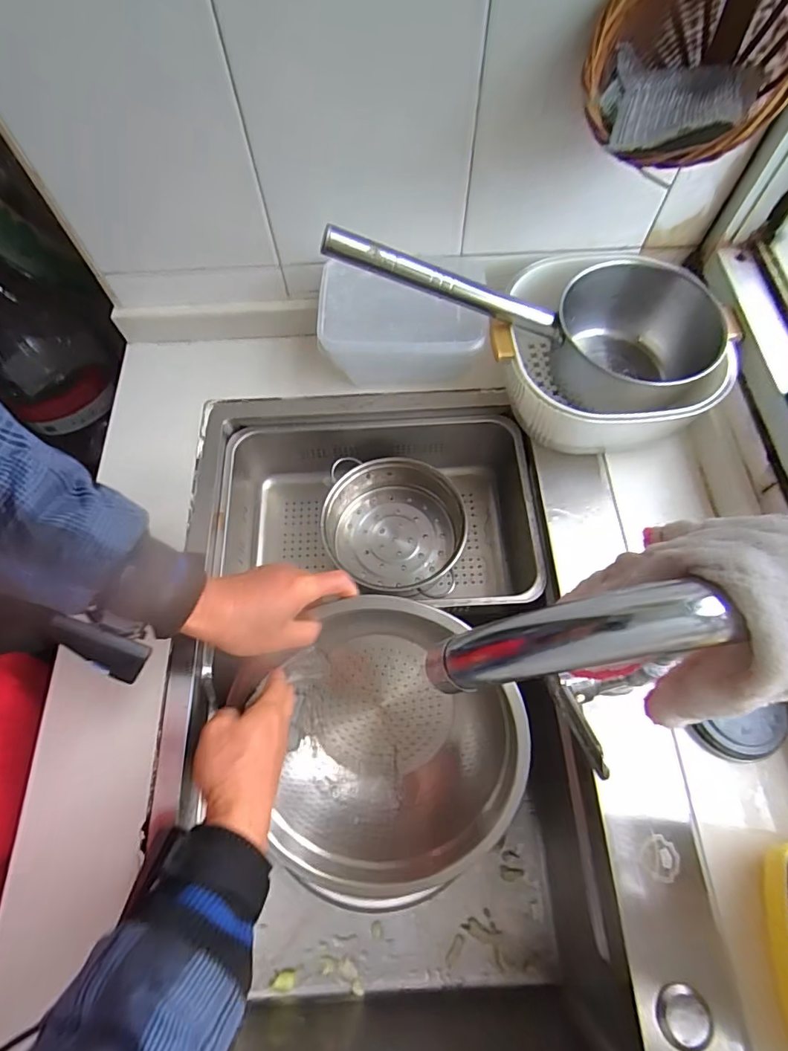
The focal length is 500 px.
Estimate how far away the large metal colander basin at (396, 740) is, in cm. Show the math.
Endpoints: (388, 596), (388, 912)
Physical span ≈ 32.7 cm
Apparent span = 912 - 596 = 316 px
Distance = focal length × physical span / apparent span = 500 × 32.7 / 316 = 51.7 cm
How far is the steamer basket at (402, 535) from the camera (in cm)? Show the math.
Endpoints: (320, 526), (467, 526)
Physical span ≈ 18.4 cm
Apparent span = 467 - 320 = 147 px
Distance = focal length × physical span / apparent span = 500 × 18.4 / 147 = 62.6 cm
